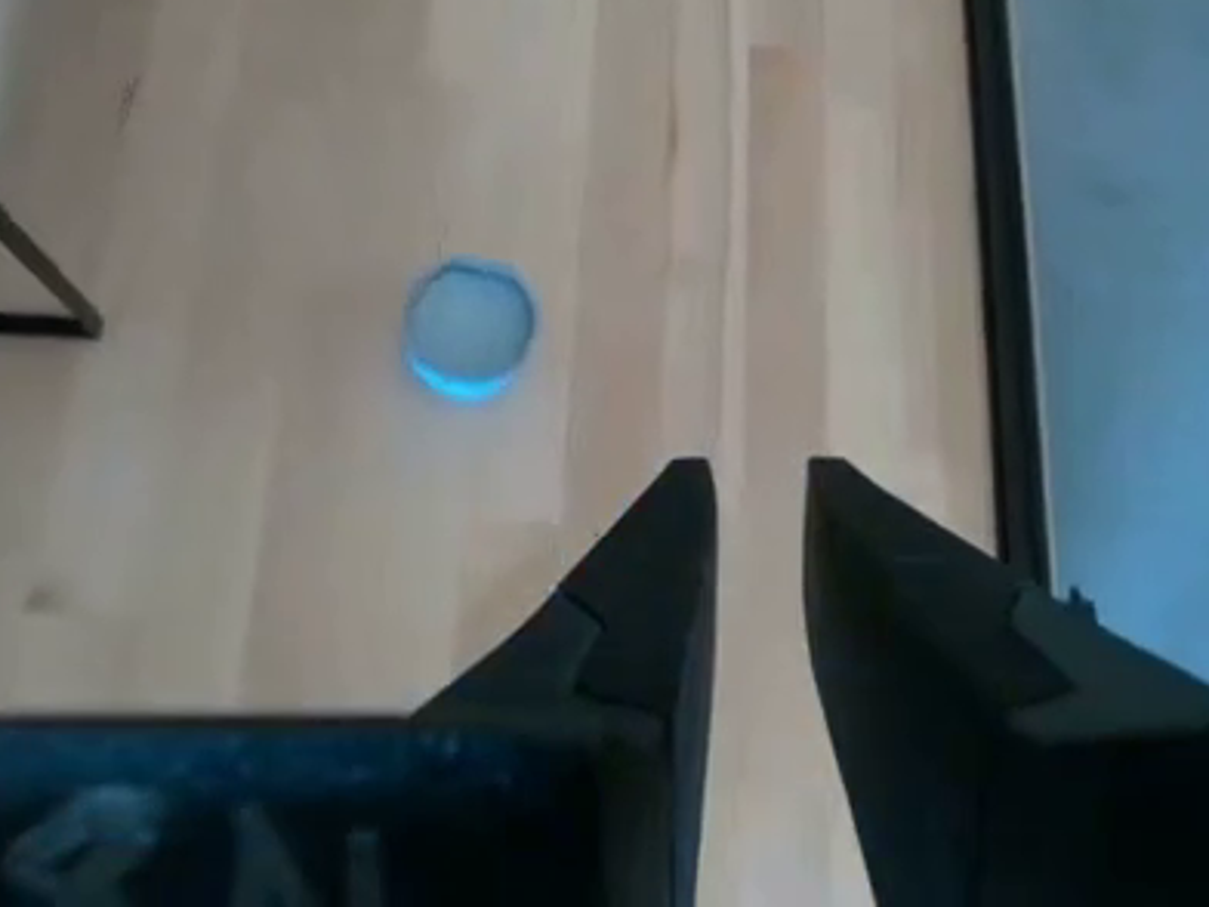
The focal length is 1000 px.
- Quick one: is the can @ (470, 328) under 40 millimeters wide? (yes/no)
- no
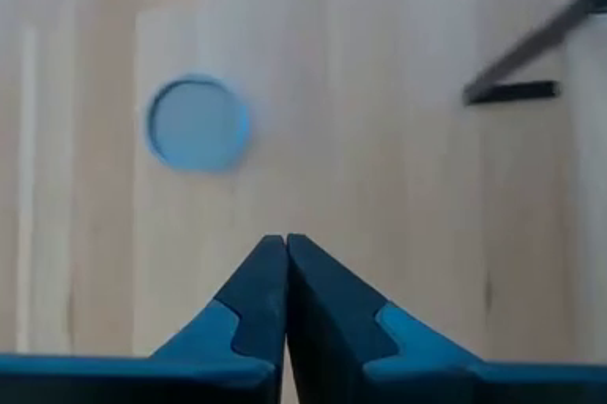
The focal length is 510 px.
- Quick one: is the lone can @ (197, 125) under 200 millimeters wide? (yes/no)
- yes
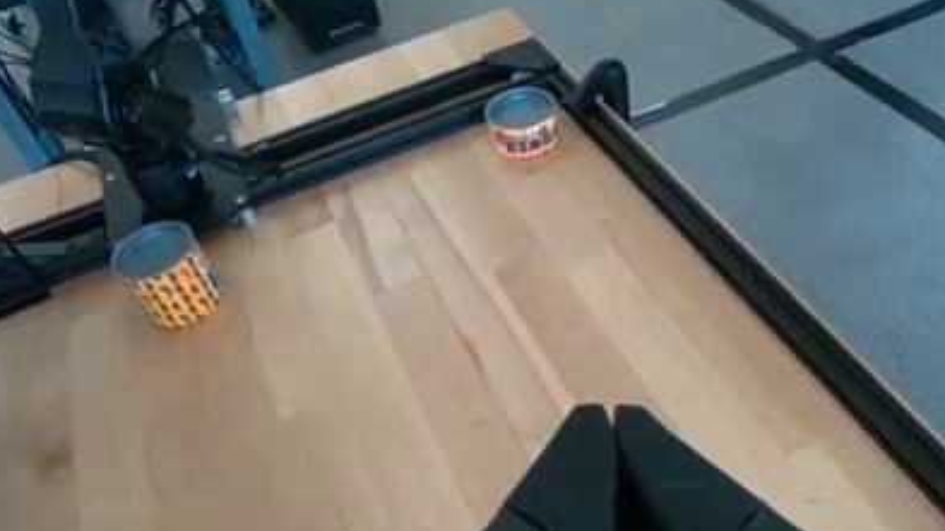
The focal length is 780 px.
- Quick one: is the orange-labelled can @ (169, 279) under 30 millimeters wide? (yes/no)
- no
